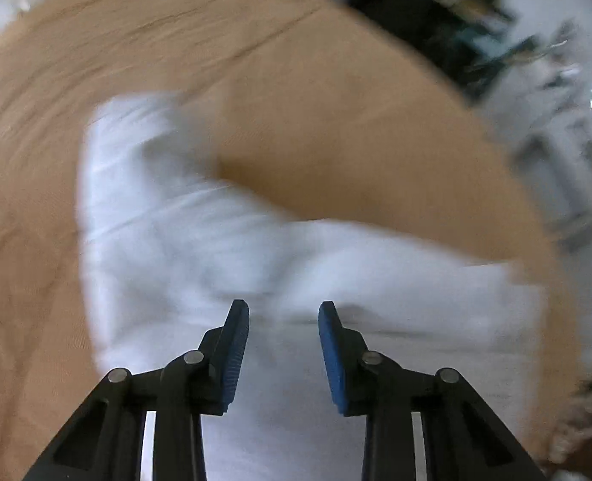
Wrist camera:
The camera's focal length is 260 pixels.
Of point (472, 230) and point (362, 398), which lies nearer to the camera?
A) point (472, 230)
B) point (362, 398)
B
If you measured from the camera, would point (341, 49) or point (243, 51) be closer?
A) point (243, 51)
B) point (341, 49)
A
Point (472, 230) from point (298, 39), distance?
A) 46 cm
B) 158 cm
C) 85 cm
A
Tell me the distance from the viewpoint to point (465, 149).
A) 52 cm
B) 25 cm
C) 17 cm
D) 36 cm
D
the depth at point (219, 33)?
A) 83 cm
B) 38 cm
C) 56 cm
B
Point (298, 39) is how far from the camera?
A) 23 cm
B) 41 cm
B
